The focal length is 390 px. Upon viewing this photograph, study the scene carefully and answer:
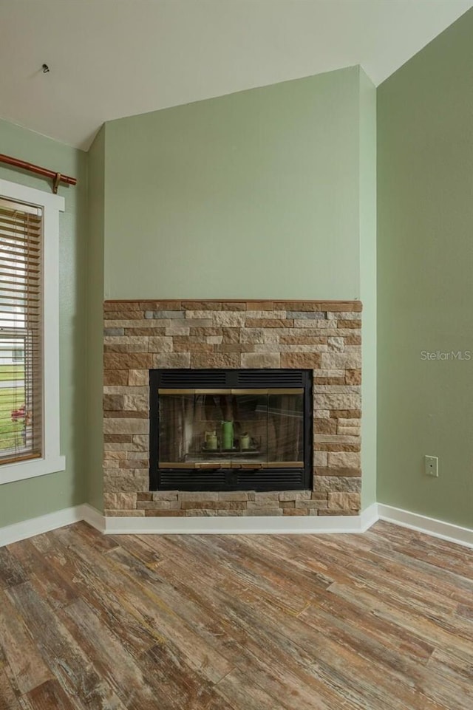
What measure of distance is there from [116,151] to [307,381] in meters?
1.81

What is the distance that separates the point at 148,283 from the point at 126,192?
57 centimetres

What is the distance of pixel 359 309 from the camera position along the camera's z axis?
2.29 meters

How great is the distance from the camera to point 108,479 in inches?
91.5

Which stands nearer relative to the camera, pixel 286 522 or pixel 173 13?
pixel 173 13

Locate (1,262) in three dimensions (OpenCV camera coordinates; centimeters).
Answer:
(-138, -54, 227)

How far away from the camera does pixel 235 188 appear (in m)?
2.33

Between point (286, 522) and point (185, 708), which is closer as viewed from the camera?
point (185, 708)

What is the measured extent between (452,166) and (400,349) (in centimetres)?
107

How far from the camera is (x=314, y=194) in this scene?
2.31 m

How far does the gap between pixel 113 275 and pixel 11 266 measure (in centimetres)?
59

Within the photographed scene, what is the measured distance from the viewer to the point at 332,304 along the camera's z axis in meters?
2.29

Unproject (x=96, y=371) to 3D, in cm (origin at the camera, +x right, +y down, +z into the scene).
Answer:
(-89, 10, 247)

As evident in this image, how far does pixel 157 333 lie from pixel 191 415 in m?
0.55

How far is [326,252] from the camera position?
7.56 feet

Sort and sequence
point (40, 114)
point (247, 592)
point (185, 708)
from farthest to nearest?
point (40, 114) > point (247, 592) > point (185, 708)

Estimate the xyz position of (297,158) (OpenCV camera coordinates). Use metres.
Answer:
(0.37, -1.18, 2.31)

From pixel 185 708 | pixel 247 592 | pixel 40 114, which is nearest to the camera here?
pixel 185 708

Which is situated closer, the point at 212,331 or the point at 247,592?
the point at 247,592

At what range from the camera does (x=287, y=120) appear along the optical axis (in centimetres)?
232

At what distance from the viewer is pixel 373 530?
2330 millimetres

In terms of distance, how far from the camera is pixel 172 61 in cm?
202

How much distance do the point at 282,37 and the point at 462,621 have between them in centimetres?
283
